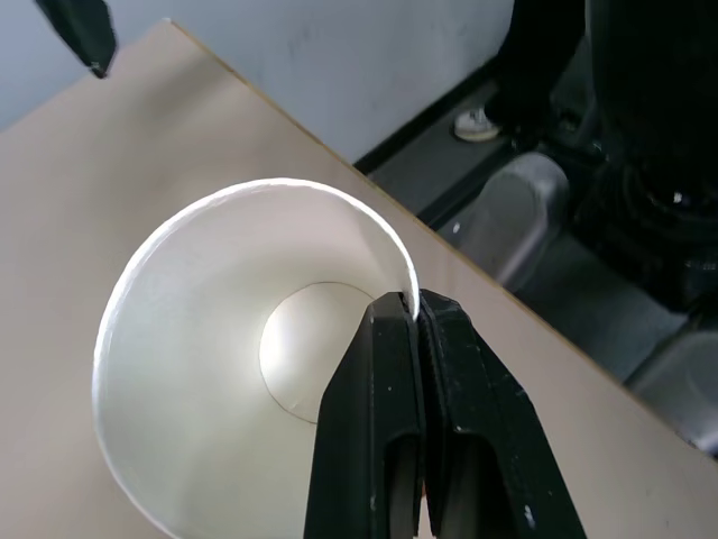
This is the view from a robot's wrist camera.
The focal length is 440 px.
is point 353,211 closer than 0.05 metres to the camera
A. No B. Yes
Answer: A.
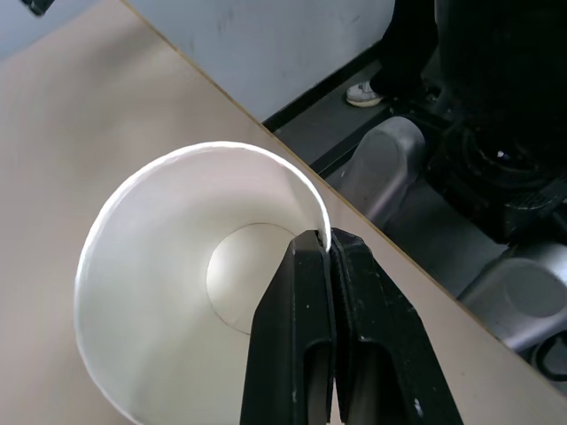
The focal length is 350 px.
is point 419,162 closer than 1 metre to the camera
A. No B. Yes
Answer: B.
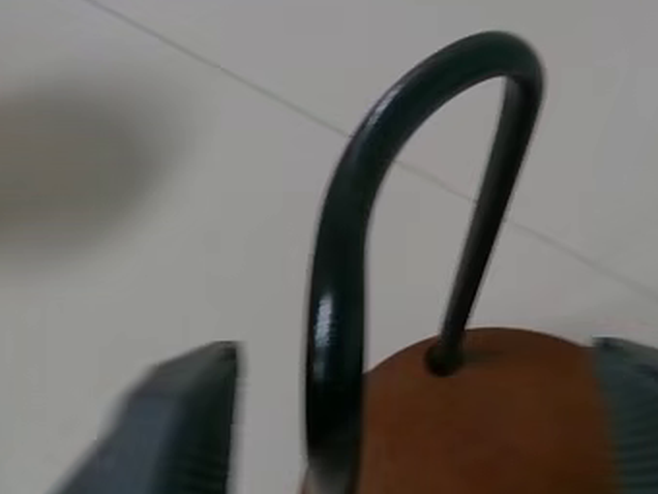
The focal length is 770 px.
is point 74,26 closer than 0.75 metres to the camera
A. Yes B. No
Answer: A.
